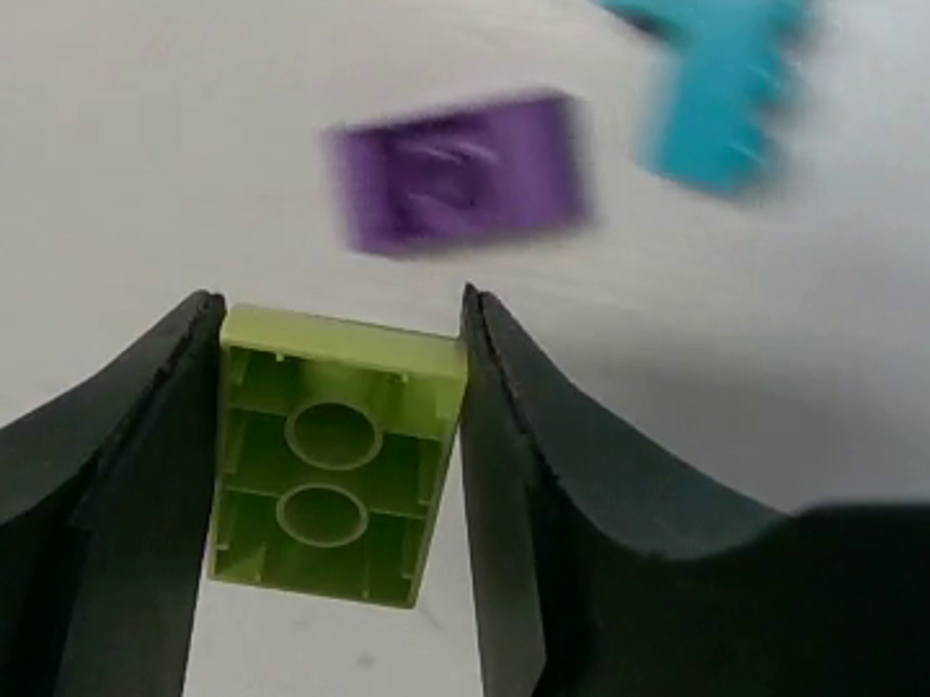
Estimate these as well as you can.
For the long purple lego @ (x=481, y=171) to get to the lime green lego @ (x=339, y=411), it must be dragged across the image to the left.
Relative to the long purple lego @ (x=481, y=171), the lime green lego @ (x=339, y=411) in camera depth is closer.
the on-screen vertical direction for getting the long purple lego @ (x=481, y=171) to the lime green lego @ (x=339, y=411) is down
